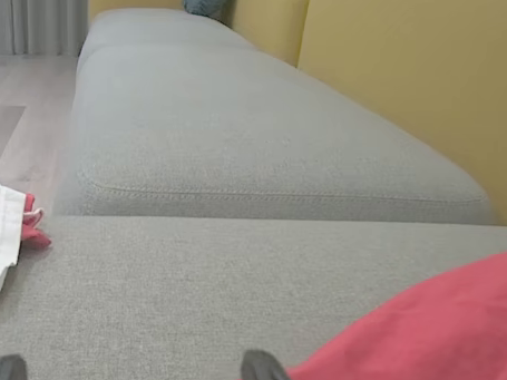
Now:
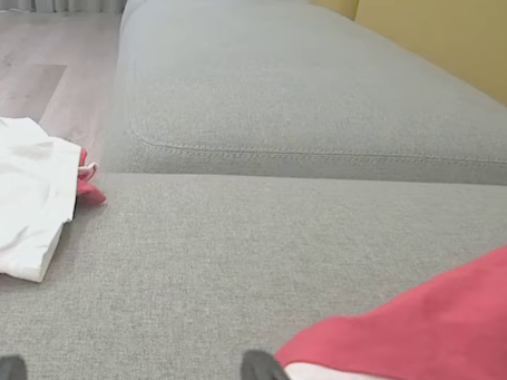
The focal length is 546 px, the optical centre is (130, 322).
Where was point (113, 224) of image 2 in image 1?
[56, 267]
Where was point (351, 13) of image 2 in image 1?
[294, 60]
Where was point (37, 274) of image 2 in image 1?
out of view
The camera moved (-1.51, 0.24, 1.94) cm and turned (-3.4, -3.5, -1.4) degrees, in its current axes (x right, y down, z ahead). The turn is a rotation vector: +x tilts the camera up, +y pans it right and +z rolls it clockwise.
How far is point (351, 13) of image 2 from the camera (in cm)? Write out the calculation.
Same point in image 1: (294, 60)
Lens distortion: too large to triangulate
Estimated depth ≈ 147.2 cm
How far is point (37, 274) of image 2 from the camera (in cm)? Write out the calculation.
Same point in image 1: out of view, so can't triangulate
Estimated depth ≈ 29.3 cm
